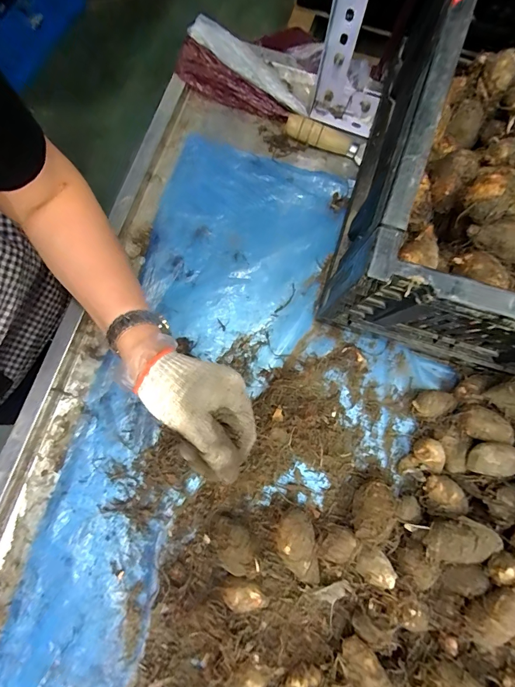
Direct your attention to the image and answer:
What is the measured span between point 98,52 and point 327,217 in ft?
5.880

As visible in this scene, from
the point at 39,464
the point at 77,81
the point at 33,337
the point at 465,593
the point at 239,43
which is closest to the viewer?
the point at 465,593

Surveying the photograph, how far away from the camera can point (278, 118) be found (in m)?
0.491

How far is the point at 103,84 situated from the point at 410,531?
6.688ft

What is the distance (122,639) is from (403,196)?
0.476m

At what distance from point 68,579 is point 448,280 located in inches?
17.74

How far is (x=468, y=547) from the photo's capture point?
0.337 metres

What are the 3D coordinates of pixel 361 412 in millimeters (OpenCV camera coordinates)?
(121, 80, 424)

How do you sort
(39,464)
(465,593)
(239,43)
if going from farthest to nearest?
1. (239,43)
2. (39,464)
3. (465,593)

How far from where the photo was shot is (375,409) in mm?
423

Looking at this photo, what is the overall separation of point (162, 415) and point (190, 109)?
0.420 metres

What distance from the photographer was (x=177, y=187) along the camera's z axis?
47.2cm

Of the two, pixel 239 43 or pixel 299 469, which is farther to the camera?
pixel 239 43

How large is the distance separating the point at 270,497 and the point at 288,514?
3.4cm

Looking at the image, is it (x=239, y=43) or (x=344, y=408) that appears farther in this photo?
(x=239, y=43)

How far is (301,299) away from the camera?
0.447 meters

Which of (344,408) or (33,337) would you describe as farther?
(33,337)

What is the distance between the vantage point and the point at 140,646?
1.211 ft

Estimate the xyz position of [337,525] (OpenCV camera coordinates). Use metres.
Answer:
(0.084, 0.190, 0.381)

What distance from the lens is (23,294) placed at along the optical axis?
57.7 cm

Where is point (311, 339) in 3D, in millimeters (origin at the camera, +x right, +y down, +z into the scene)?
(65, -5, 440)

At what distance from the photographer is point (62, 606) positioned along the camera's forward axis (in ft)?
1.226

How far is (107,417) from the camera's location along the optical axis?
41.5 centimetres
